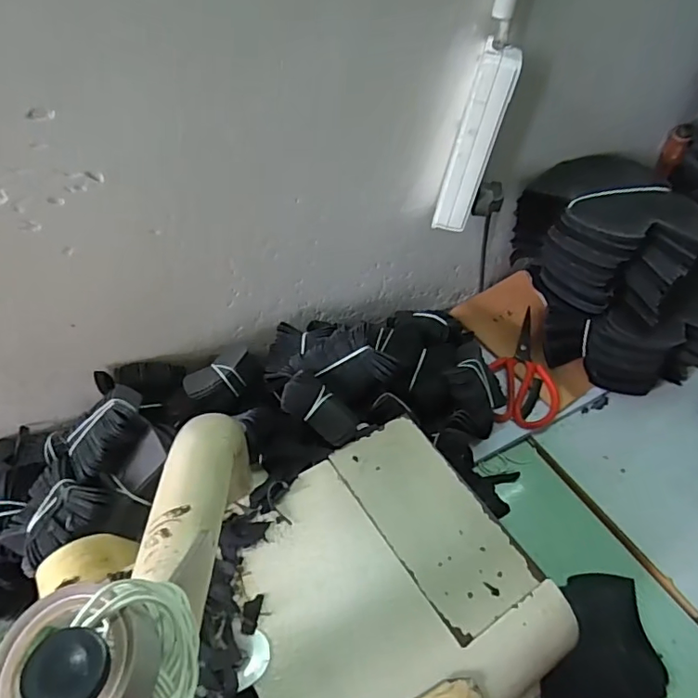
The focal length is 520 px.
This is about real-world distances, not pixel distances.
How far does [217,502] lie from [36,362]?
0.263 metres

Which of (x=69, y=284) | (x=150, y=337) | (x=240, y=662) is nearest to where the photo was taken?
(x=240, y=662)

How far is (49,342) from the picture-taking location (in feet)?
1.482

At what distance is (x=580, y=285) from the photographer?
0.614 metres

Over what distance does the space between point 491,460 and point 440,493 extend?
21.2 cm

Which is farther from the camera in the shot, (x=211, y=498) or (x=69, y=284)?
(x=69, y=284)

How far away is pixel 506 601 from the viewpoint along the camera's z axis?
1.250 ft

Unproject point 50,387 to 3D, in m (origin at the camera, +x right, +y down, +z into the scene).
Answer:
(-0.280, 0.036, 0.484)

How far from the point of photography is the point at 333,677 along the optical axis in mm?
342

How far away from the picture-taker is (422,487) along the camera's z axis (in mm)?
437

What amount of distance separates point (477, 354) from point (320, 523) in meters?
0.283

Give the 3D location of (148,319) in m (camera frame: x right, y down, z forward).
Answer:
(-0.194, -0.028, 0.498)

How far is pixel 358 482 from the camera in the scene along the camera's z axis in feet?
1.434

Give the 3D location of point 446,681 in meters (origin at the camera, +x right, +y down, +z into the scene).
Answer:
(0.064, 0.219, 0.340)

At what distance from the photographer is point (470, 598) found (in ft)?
1.251

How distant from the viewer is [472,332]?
2.350ft

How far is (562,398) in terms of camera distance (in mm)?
660

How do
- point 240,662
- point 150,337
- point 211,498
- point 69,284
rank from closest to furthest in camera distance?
point 211,498 < point 240,662 < point 69,284 < point 150,337

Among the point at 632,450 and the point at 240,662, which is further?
the point at 632,450

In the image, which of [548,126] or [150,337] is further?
[548,126]

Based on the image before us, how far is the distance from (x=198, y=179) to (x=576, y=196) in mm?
455

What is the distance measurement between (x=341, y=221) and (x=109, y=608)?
1.398ft

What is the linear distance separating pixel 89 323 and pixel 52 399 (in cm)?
9.5
